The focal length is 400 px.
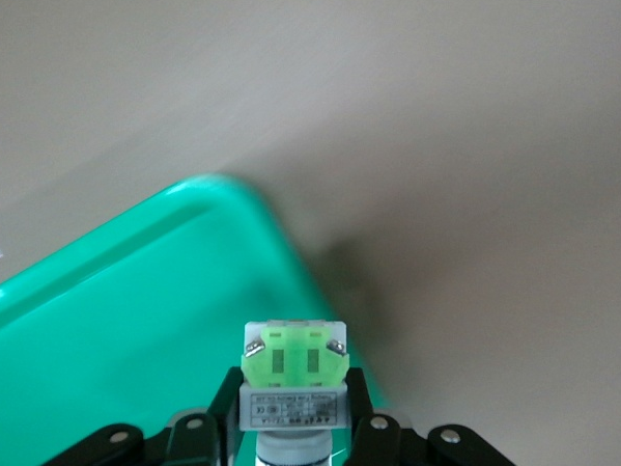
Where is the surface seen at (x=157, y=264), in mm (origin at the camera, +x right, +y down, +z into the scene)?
(-102, 21, 270)

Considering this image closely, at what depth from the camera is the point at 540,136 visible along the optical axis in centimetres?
25.1

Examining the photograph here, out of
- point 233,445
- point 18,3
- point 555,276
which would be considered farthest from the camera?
point 555,276

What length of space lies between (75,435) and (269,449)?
24.7 centimetres

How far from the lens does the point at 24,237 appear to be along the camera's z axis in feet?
0.865

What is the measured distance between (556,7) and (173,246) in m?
0.275

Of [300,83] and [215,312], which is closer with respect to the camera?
[300,83]

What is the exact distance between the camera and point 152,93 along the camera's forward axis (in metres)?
0.240

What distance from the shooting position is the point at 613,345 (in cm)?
29.7

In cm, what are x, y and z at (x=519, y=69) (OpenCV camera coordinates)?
(12.7, -9.9, 24.0)

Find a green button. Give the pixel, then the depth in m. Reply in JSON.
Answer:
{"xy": [293, 361], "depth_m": 0.146}

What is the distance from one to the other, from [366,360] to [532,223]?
5.93 inches

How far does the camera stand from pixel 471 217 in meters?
0.265

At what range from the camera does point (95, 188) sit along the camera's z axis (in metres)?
0.255

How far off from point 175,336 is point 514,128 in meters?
0.266

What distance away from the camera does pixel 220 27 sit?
231 millimetres

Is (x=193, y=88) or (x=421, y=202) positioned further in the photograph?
(x=421, y=202)

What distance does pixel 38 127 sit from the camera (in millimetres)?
244
